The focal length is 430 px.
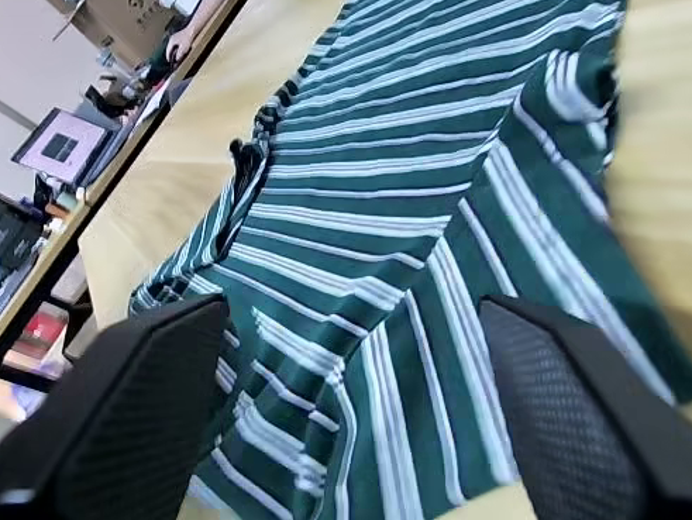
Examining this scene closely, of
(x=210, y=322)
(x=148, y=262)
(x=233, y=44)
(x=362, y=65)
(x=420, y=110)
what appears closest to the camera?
(x=210, y=322)

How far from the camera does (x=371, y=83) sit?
318 millimetres

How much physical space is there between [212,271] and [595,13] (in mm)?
297

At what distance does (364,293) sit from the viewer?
0.204m

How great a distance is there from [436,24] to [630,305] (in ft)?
0.801

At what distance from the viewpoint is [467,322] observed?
156mm

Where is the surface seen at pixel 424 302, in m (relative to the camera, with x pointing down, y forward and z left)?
(0.018, 0.176, -0.033)

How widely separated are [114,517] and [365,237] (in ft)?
0.586

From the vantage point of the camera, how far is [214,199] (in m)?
0.438

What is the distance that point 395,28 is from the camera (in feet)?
1.099

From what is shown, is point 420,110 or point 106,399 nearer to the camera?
point 106,399

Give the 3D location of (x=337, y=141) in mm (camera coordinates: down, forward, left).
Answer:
(-85, 310, 6)

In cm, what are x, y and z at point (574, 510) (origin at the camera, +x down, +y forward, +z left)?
(3.8, 6.3, -3.4)

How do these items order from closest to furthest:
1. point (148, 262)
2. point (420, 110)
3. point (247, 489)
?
point (247, 489)
point (420, 110)
point (148, 262)

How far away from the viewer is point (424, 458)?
5.63 inches

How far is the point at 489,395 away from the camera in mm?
138

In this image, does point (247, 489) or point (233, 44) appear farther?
point (233, 44)

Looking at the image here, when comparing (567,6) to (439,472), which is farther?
(567,6)

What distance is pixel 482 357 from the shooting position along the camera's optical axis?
0.146 meters

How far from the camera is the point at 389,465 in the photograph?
0.493ft

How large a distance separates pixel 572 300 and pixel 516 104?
0.321ft

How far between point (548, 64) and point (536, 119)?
25 mm

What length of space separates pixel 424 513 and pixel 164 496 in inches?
3.63
